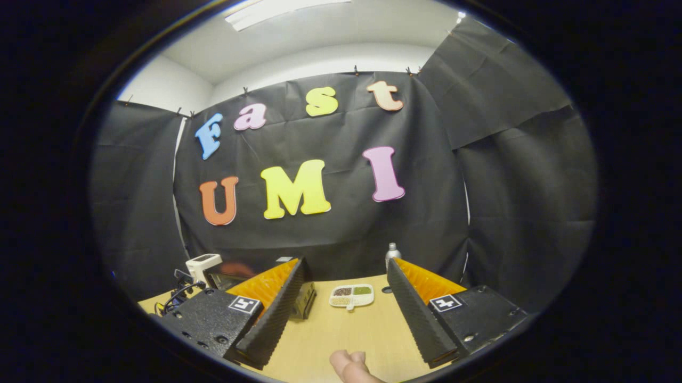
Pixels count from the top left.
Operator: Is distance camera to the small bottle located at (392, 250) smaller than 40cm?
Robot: No
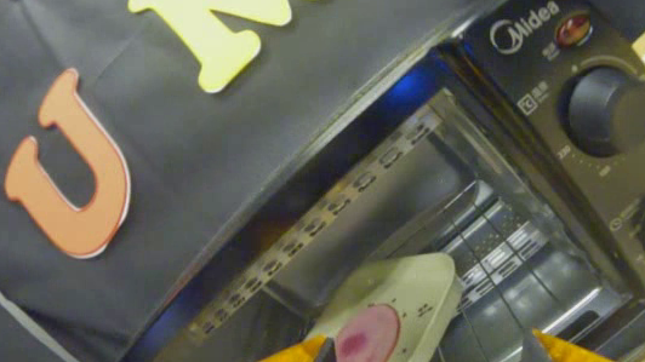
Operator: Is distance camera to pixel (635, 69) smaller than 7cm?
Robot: No
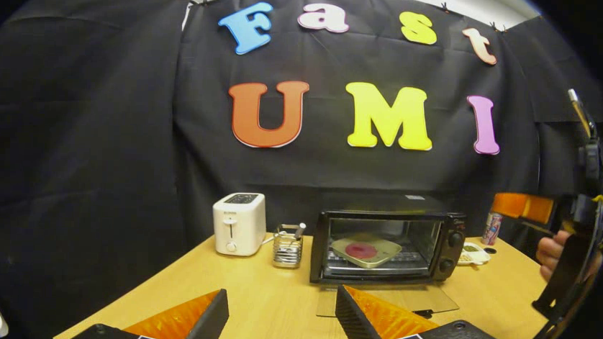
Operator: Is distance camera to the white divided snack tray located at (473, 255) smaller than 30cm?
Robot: No
